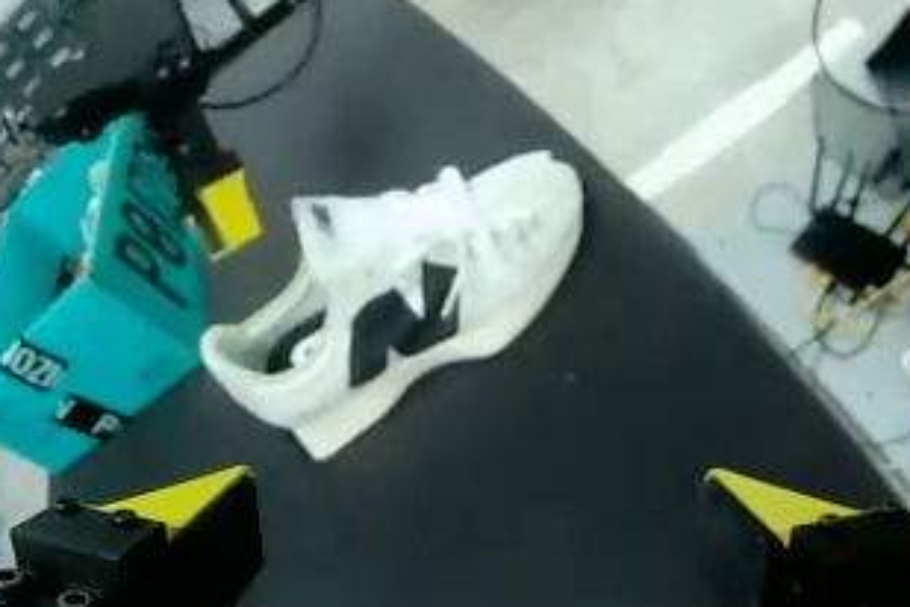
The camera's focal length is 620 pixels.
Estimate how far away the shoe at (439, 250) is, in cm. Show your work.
Physical size ≈ 28.1 cm
Edges: (221, 385), (572, 168)
Size in the image = sqrt((572 - 221)^2 + (385 - 168)^2) = 413 px
Distance = focal length * physical size / size in the image = 620 * 28.1 / 413 = 42.2 cm
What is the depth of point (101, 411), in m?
0.547
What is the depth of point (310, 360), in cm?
39.3
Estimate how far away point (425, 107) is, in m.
0.654
